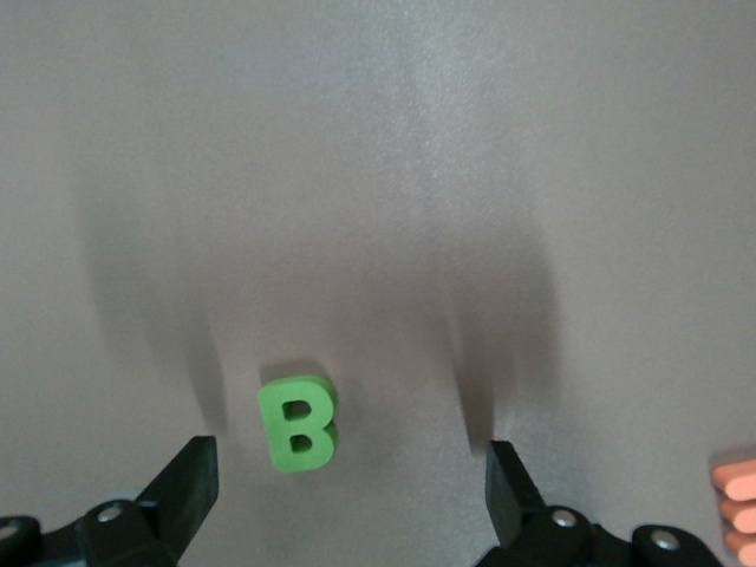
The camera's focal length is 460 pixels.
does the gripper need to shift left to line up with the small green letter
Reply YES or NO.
YES

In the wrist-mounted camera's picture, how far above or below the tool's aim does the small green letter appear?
up by 2.3 centimetres

